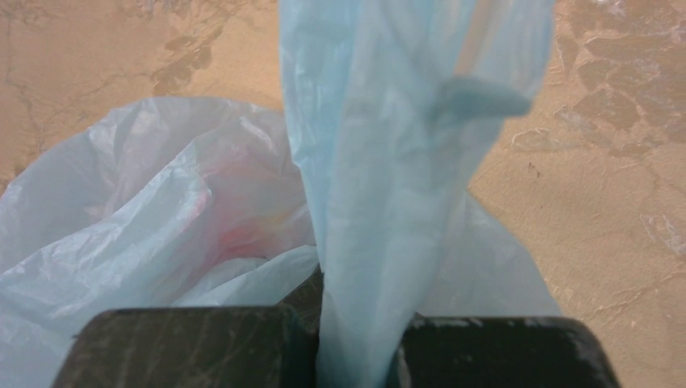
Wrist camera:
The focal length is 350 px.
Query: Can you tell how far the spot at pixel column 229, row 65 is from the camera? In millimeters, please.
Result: Roughly 259 mm
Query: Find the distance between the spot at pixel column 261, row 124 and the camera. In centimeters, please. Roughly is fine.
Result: Roughly 23 cm
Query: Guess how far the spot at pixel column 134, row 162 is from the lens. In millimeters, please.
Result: Roughly 230 mm
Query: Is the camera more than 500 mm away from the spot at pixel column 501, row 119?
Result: Nope
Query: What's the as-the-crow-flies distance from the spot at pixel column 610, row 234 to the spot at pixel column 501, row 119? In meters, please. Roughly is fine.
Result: Roughly 0.08 m
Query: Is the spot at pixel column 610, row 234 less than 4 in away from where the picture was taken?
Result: Nope
